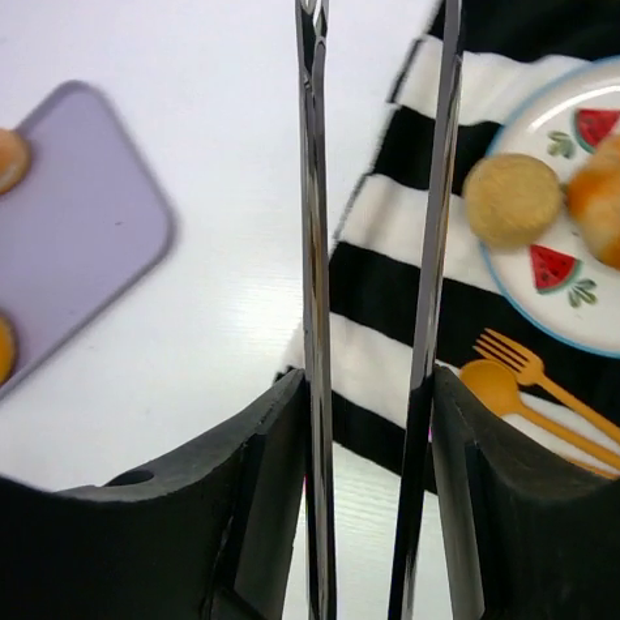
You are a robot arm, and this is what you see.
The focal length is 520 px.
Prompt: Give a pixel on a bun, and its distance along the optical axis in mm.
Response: 513,199, 338 mm

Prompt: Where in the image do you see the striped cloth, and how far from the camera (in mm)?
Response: 491,320, 364 mm

